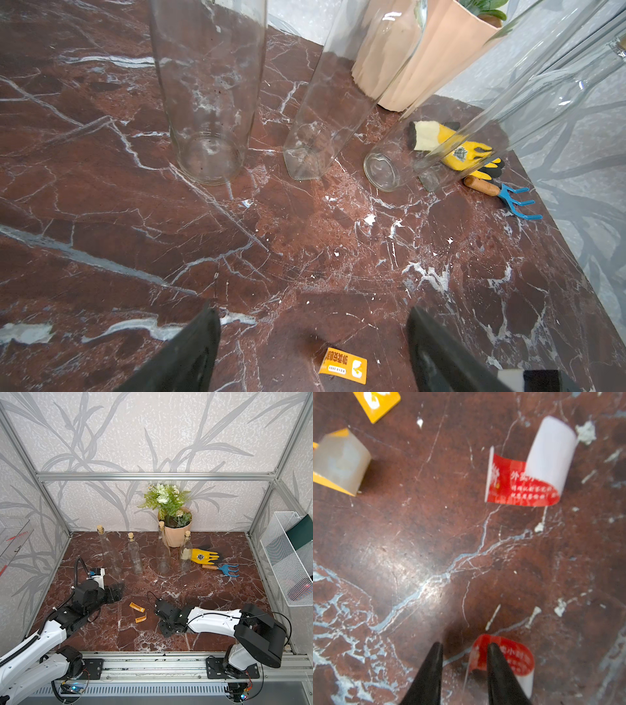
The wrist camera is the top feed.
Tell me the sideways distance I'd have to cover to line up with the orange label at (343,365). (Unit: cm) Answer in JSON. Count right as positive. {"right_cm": 3.2}
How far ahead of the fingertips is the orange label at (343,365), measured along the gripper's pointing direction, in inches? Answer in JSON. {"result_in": 2.5}
